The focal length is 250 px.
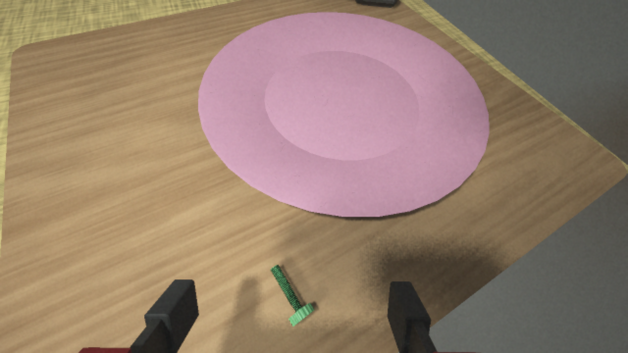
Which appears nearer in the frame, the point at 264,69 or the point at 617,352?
the point at 264,69

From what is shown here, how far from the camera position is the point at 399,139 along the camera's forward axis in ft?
0.693

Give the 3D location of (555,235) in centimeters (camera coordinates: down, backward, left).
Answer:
(24.8, -104.1, -101.1)

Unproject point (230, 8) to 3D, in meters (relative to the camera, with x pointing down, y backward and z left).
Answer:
(-0.212, -0.314, 0.106)

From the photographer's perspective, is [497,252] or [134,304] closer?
[134,304]

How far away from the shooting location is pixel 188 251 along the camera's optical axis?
0.160 m

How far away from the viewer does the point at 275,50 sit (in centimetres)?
25.8

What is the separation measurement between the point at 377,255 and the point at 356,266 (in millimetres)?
16

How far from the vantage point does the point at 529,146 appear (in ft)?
0.720

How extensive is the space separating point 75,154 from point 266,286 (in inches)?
7.18

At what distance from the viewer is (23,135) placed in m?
0.200

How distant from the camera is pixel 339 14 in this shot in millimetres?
286

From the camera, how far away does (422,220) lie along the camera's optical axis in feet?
0.587

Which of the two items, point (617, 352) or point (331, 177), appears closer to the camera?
point (331, 177)

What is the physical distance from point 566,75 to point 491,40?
51.5 cm

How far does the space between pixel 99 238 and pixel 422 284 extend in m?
0.209

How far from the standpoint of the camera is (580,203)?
192mm
